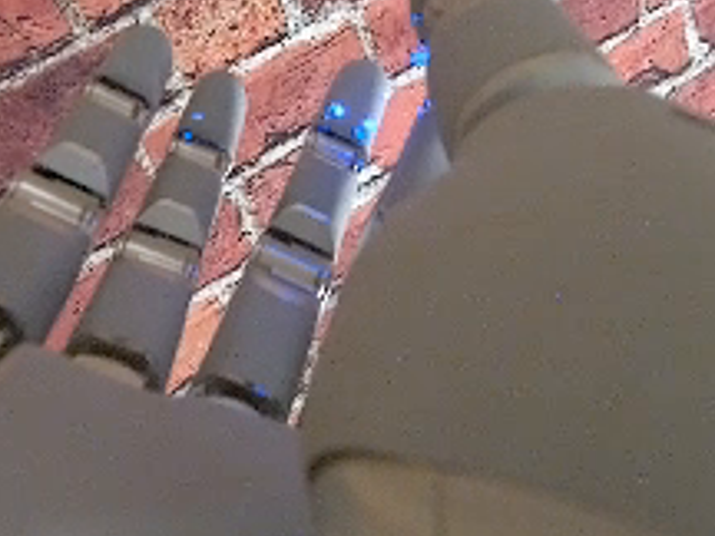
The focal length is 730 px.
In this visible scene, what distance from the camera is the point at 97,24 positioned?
476 millimetres

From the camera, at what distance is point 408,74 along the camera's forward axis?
584 mm

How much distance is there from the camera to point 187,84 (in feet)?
1.69

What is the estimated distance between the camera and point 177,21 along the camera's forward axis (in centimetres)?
49.5

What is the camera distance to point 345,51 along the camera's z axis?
1.819 feet

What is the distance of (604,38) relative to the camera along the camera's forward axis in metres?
0.65
